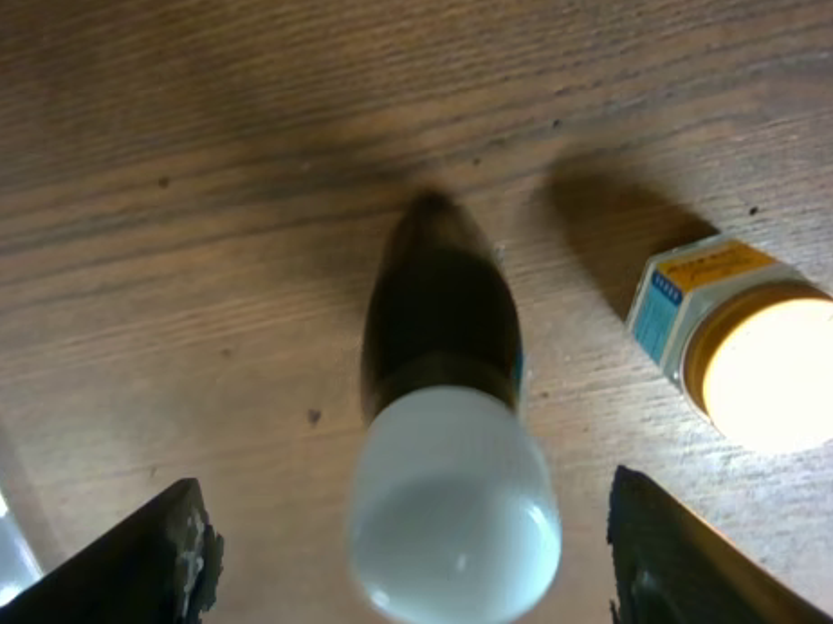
- end effector tip to the container at (768, 352) distance: 9 centimeters
- sideways alignment to the dark bottle at (455, 527): Right: 1 centimeter
